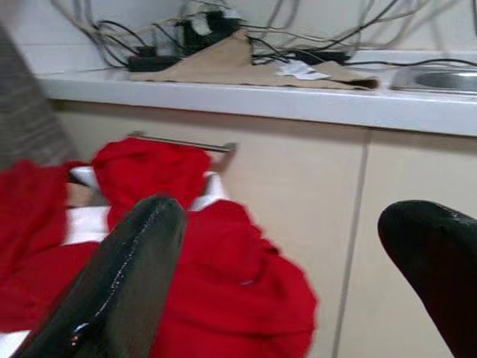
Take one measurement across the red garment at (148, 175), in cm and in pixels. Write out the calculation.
Actual size ≈ 12.6 cm
Edge pixels: (100, 188), (209, 159)
Apparent size = √((209 − 100)² + (188 − 159)²) = 113 px
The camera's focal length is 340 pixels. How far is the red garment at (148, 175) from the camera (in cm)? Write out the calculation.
Depth = focal length × actual size ÷ apparent size = 340 × 12.6 ÷ 113 = 37.9 cm
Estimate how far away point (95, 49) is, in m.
0.706
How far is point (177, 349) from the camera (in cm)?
21.8
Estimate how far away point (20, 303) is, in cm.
25.3
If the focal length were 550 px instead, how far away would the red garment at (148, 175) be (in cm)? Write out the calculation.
Depth = focal length × actual size ÷ apparent size = 550 × 12.6 ÷ 113 = 61.3 cm
